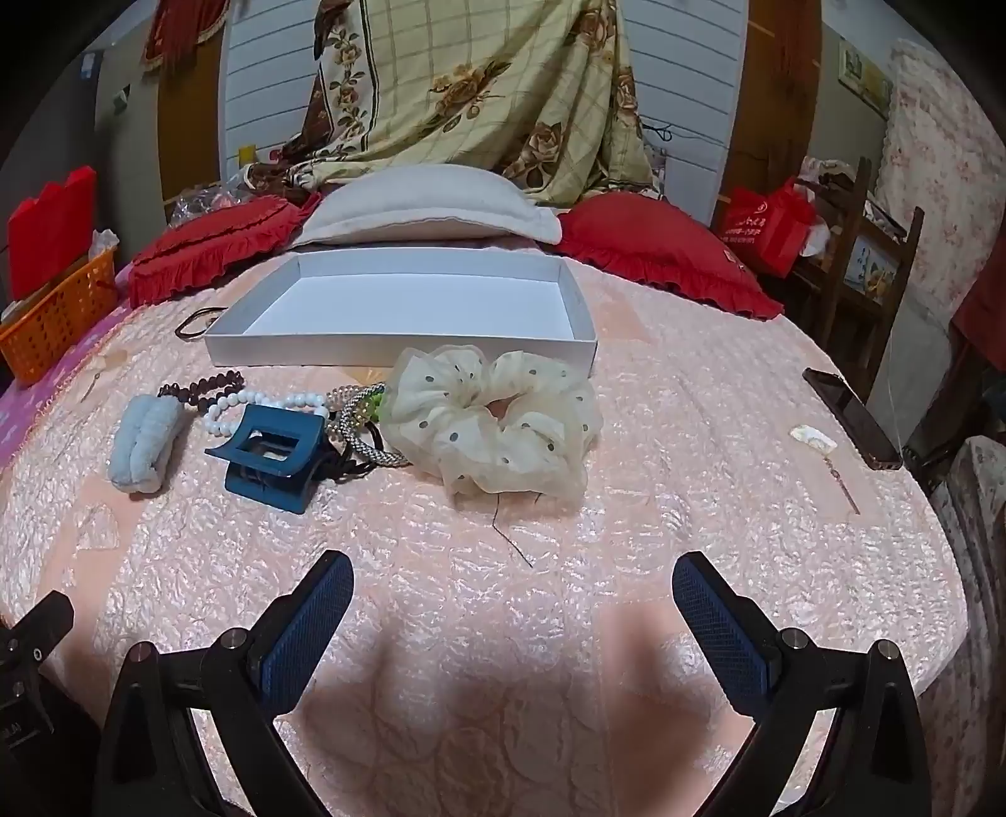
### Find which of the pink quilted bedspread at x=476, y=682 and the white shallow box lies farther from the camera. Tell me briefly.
The white shallow box is further away.

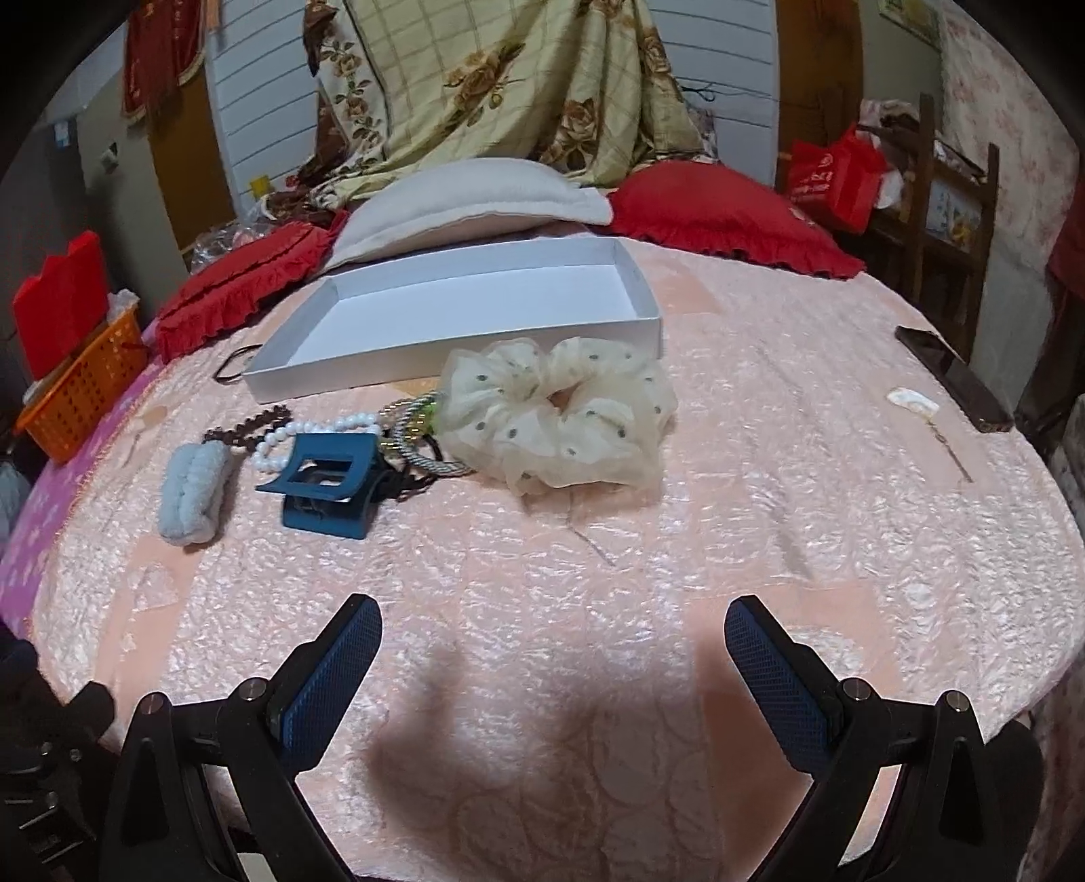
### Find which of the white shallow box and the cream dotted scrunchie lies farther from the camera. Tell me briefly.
The white shallow box is further away.

